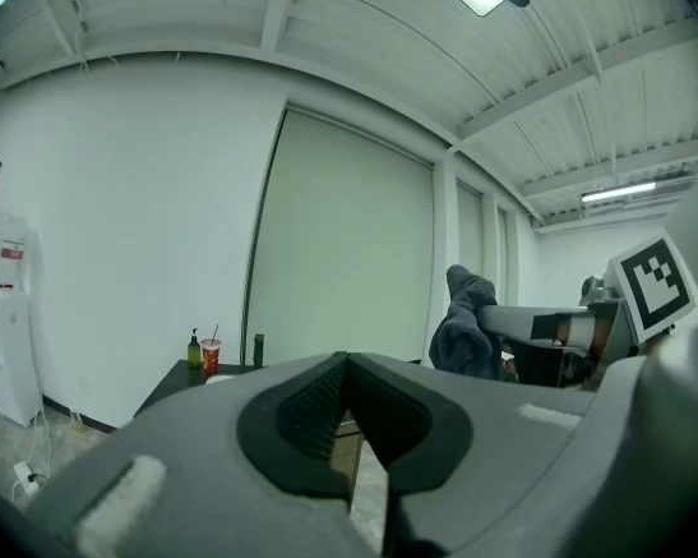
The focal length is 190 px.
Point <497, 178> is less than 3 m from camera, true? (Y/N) Y.
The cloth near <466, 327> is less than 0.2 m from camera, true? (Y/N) Y.
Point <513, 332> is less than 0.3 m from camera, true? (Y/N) Y.
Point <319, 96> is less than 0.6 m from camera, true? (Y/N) N.
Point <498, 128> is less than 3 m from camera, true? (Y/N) Y.
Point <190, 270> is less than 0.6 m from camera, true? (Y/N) N.
